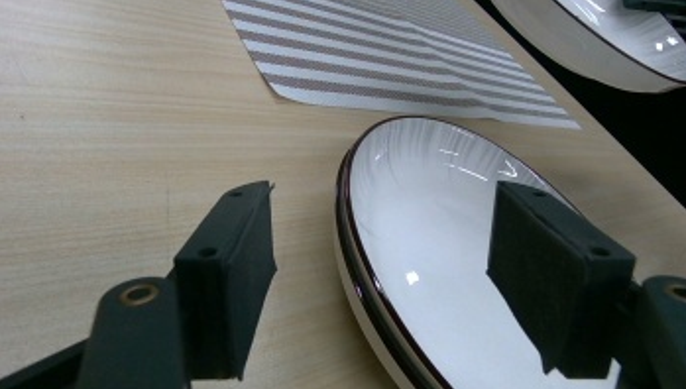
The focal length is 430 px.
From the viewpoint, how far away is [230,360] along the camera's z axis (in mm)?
74

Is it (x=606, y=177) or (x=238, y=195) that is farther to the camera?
(x=606, y=177)

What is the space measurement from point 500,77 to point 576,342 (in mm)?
468

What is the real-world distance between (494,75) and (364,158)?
0.353 meters

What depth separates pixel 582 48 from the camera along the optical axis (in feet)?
0.792

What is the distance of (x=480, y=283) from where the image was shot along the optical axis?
0.735ft

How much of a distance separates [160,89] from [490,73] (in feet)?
1.257

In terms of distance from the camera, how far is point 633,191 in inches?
18.42

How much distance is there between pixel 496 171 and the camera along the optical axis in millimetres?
262

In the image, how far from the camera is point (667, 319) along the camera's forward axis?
0.059 metres

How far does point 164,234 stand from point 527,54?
0.649 meters

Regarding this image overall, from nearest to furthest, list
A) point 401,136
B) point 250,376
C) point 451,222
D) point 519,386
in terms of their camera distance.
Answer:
point 250,376
point 519,386
point 401,136
point 451,222

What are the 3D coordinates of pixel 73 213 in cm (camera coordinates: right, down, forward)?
(-9.2, 0.6, 14.7)

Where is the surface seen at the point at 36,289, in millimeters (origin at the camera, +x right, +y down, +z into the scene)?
(-90, 28, 127)

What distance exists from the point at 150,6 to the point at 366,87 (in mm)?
147

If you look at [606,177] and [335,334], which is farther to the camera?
[606,177]

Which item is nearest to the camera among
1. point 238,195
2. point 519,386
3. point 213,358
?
point 213,358

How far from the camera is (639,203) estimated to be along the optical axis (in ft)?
1.482

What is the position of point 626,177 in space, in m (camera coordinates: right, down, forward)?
(0.326, -0.019, 0.483)

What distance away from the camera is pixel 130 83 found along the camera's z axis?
0.651 feet

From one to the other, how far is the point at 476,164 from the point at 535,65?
451 mm

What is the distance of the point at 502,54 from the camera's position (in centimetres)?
56.6

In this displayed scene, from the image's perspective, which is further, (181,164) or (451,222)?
(451,222)
